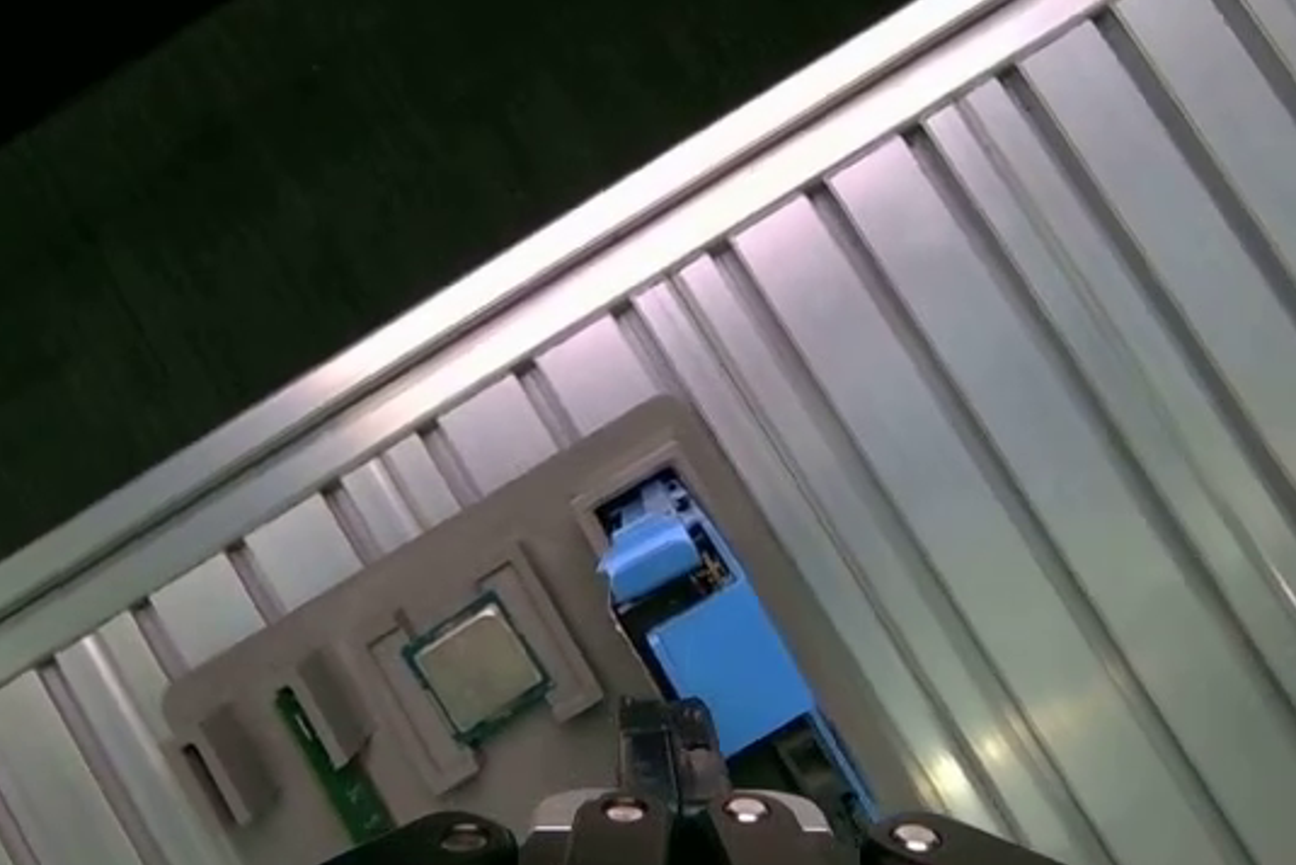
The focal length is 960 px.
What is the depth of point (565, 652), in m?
0.31
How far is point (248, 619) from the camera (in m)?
0.33
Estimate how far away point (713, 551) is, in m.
0.19
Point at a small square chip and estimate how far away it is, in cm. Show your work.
Location: (476, 665)
Opposite edges: (446, 621), (509, 719)
Apparent span = √((509 − 446)² + (719 − 621)²) = 117 px
Physical span ≈ 3.7 cm
Depth = focal length × physical span ÷ apparent span = 960 × 3.7 ÷ 117 = 30.4 cm
